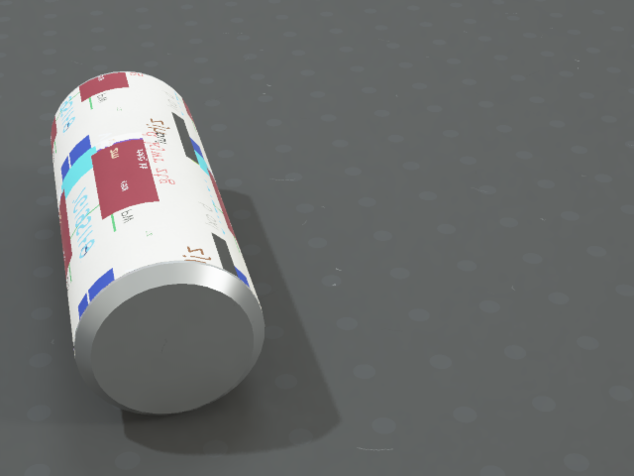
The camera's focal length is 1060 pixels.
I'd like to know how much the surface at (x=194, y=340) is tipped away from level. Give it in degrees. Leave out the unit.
90
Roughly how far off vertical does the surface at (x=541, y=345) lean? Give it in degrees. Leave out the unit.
90
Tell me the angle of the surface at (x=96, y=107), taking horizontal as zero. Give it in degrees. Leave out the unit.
20
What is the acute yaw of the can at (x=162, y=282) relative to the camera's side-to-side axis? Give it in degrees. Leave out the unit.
75
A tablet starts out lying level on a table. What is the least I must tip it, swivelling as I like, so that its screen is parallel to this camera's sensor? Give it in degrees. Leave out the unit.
57
